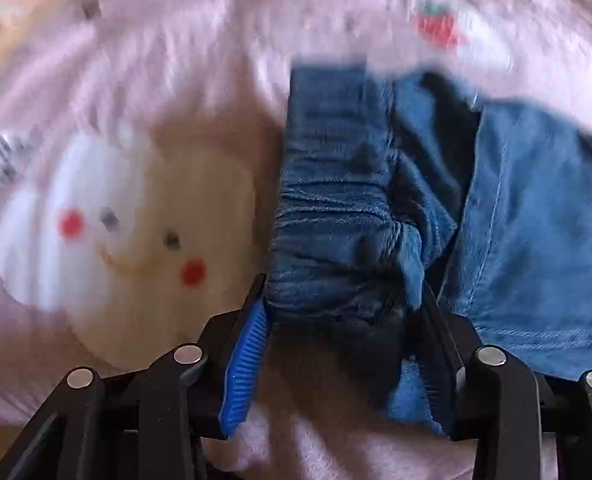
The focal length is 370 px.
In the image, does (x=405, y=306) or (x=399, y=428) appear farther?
(x=399, y=428)

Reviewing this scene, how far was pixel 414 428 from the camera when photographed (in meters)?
0.126

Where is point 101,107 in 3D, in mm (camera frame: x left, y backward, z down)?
(106, -172, -67)

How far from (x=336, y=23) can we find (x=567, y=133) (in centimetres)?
17.0

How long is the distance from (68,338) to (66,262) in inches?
1.31

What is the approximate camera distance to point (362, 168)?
11.6 centimetres

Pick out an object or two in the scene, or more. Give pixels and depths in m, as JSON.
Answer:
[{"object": "pink bed cover", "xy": [155, 51], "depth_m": 0.197}, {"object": "gathered elastic waistband", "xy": [331, 185], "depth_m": 0.116}]

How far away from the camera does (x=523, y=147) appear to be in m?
0.130

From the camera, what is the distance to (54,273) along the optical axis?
0.460 feet

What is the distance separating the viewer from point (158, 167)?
0.531ft

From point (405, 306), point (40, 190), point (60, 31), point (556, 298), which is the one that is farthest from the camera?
point (60, 31)

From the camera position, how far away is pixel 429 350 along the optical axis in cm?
8.7

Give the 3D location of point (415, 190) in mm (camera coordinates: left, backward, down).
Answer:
(-37, -112, -15)

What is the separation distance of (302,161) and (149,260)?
0.078 metres

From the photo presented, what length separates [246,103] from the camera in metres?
0.180

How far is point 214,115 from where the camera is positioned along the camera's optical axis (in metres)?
0.175

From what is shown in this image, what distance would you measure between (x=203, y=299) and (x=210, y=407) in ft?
0.258

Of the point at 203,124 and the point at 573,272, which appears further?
the point at 203,124
